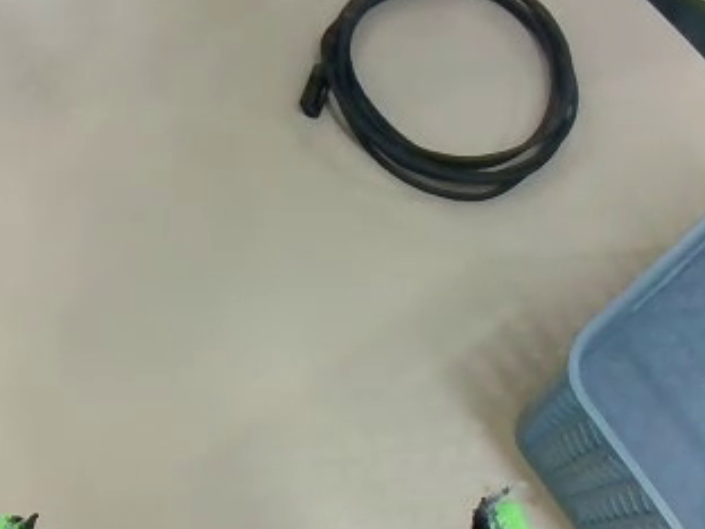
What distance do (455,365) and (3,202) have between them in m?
0.28

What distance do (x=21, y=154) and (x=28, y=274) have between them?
0.08 meters

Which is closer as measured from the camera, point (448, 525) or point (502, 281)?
point (448, 525)

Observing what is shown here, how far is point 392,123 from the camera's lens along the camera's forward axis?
498mm

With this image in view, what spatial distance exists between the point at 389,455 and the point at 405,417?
2.3 centimetres

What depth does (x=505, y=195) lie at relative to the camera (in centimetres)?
48.6

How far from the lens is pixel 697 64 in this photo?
1.768 ft

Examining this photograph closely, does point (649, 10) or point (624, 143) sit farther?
point (649, 10)

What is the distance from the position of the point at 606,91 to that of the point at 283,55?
21.4 cm

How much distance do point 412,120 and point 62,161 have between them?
0.22 metres

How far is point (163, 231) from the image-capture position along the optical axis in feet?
1.51

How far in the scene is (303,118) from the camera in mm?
495

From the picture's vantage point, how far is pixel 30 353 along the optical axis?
427mm

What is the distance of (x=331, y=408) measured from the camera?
43.1cm

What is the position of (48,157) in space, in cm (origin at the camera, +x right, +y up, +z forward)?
(-18.4, 6.7, 47.3)

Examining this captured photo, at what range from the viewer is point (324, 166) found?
0.48 meters

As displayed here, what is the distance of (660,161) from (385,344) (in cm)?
22.2

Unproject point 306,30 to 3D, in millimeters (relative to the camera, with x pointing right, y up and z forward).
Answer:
(-28, 153, 520)

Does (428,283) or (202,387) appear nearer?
(202,387)

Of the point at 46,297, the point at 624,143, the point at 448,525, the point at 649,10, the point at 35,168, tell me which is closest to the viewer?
the point at 448,525

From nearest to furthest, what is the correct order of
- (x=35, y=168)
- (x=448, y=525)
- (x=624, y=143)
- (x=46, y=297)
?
(x=448, y=525)
(x=46, y=297)
(x=35, y=168)
(x=624, y=143)

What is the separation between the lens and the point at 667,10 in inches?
23.32

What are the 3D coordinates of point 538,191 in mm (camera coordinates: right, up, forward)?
(114, 45, 489)
